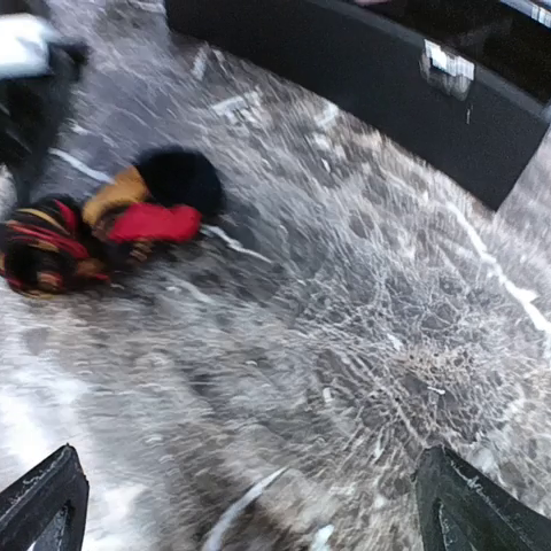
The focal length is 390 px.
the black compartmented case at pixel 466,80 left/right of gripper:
Right
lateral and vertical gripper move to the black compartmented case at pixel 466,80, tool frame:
Right: 4 in / up: 4 in
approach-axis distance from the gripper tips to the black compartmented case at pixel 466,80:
5 in
